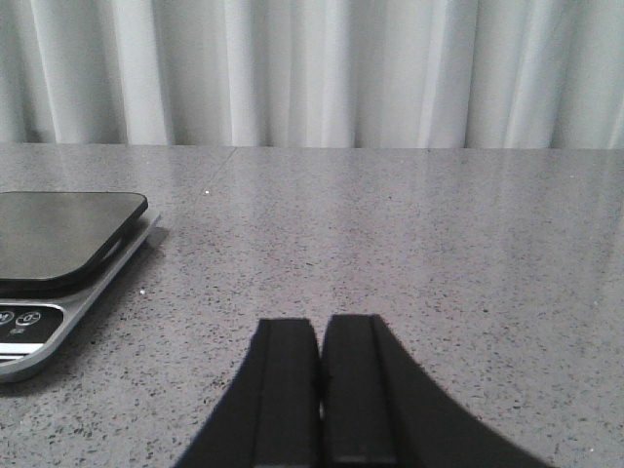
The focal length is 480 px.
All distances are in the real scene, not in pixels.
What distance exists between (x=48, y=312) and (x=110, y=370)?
4.8 cm

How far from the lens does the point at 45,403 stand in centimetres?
23.2

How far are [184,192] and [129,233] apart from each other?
160 millimetres

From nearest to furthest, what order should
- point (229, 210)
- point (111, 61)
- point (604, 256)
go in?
1. point (604, 256)
2. point (229, 210)
3. point (111, 61)

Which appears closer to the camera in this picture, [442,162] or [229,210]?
[229,210]

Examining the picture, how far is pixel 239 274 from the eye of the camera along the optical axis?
346 millimetres

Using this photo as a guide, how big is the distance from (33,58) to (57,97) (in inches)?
3.23

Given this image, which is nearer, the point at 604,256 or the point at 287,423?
the point at 287,423

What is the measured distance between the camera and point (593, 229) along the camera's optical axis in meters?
0.419

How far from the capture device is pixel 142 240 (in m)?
0.356

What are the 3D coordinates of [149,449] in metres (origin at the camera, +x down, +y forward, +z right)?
(0.097, 0.207, -0.068)

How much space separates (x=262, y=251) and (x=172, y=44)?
0.430 m

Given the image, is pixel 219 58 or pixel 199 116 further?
pixel 199 116

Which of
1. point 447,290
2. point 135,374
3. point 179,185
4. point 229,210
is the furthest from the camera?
point 179,185

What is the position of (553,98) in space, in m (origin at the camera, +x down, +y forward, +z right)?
(-0.169, 0.661, 0.334)

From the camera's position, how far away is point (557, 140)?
69.3cm

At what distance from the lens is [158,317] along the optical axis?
0.296 metres

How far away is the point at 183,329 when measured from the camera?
0.285 meters

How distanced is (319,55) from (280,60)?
0.189 ft

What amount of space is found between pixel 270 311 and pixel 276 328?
20.6cm

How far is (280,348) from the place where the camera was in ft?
0.304

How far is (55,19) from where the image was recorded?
66.3 cm

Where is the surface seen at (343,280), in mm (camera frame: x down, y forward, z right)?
(41, 339, 25)
